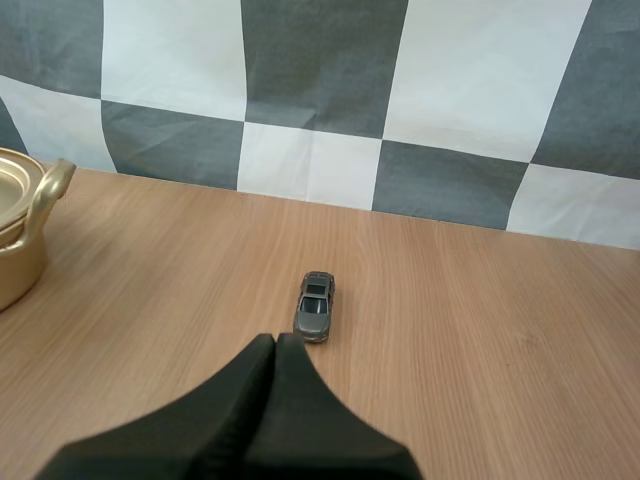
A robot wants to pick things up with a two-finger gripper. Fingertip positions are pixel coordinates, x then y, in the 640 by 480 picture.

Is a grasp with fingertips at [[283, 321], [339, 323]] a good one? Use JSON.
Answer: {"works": true}

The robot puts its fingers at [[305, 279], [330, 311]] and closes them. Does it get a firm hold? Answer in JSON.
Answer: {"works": false, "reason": "finger_hits_object"}

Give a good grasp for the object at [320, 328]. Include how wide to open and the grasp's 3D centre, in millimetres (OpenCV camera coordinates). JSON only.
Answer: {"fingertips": [[284, 305], [345, 314]], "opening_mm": 48, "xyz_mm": [-6, 51, 300]}

